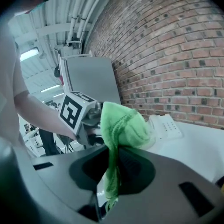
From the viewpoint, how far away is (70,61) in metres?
0.481

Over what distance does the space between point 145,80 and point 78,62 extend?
664 mm

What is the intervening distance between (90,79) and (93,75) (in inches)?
2.35

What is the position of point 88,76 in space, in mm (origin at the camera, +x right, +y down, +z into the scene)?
(-240, -350, 595)

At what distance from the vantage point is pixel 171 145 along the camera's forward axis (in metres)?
0.244

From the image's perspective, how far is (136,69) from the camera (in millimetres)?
542

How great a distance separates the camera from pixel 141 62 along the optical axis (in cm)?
47.4

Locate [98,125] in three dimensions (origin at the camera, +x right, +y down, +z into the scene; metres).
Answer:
(-0.025, 0.026, 0.122)

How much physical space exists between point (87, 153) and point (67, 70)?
710mm

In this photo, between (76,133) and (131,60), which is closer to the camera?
(76,133)

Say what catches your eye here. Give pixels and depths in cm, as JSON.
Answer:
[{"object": "cloth", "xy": [123, 124], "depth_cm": 10.5}]

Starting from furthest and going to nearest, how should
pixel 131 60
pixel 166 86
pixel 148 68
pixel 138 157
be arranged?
pixel 131 60 > pixel 148 68 > pixel 166 86 > pixel 138 157

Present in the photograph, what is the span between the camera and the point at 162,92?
42.8 centimetres

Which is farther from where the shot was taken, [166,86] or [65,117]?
[166,86]

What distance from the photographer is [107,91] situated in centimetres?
72.3

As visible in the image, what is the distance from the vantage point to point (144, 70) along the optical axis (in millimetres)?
482

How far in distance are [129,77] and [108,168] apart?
753mm

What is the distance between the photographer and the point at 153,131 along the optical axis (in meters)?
0.349
